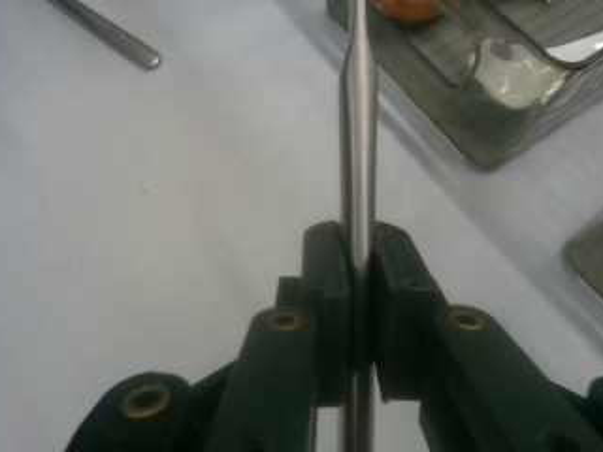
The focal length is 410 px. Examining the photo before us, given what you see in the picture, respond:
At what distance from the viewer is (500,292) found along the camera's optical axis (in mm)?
188

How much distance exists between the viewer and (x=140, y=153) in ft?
0.72

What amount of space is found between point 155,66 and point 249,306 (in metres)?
0.15

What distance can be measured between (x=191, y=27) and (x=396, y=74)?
0.13m

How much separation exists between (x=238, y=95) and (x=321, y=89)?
4.7 centimetres

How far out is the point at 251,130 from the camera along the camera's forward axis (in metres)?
0.22

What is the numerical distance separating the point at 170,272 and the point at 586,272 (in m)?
0.19

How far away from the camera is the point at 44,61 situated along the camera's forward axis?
24.3 cm

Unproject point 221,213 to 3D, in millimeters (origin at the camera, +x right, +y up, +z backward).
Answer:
(-39, 6, -204)

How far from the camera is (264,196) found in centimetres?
20.8

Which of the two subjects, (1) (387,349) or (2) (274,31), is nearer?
(1) (387,349)

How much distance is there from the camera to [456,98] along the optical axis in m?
0.20

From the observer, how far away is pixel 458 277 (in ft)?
0.63

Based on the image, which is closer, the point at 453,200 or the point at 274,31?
the point at 453,200

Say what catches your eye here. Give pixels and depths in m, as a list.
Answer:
- metal utensil [357,121]: 0.086 m

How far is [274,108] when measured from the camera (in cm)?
23.0

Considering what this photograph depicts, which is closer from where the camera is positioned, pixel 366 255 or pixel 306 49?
pixel 366 255

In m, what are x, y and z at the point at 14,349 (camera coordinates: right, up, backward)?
(-0.123, -0.053, -0.179)
